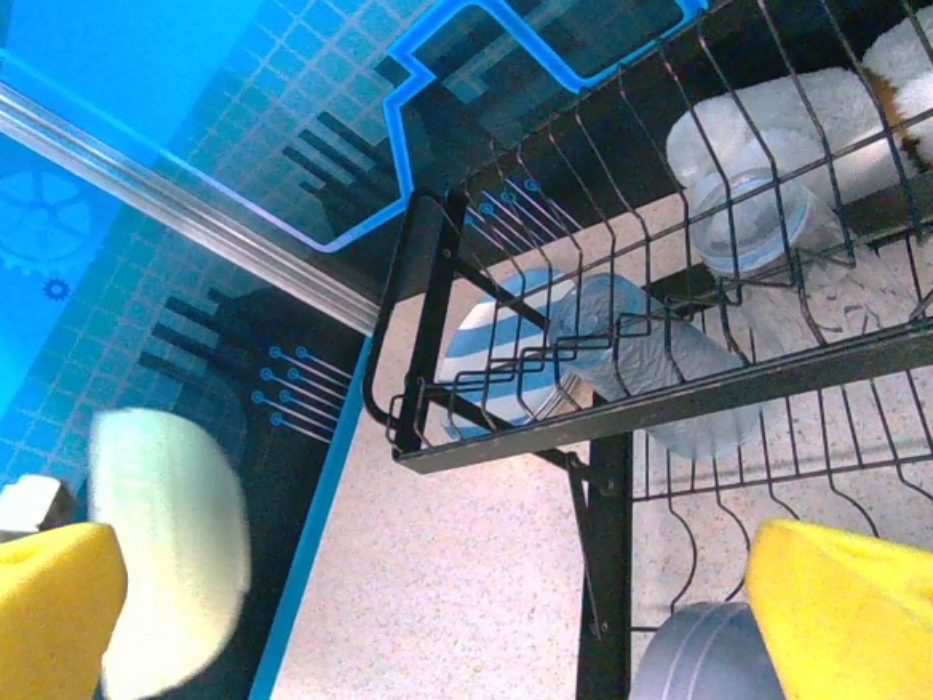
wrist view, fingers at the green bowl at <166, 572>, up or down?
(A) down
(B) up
A
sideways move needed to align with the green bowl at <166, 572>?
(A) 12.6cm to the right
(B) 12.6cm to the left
B
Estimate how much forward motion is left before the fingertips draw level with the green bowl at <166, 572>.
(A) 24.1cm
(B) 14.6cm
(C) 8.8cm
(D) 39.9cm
B
